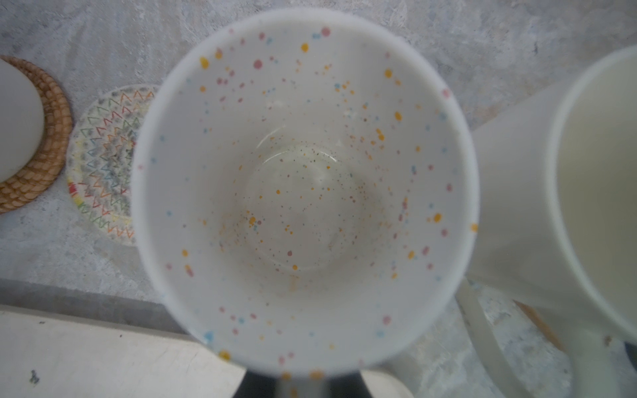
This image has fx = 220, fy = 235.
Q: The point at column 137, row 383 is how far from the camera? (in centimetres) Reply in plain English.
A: In camera coordinates, the point at column 137, row 383 has a depth of 14.6 centimetres.
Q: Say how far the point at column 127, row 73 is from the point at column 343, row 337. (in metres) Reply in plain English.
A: The distance from the point at column 127, row 73 to the point at column 343, row 337 is 0.216 metres.
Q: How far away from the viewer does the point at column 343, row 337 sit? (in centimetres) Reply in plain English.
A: The distance from the camera to the point at column 343, row 337 is 6.1 centimetres.
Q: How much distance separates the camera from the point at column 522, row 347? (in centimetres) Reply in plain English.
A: The point at column 522, row 347 appears at a camera distance of 16.1 centimetres.
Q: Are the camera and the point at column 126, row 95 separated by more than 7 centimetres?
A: yes
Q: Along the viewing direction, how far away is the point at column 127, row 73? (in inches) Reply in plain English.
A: The distance between the lens and the point at column 127, row 73 is 6.6 inches.
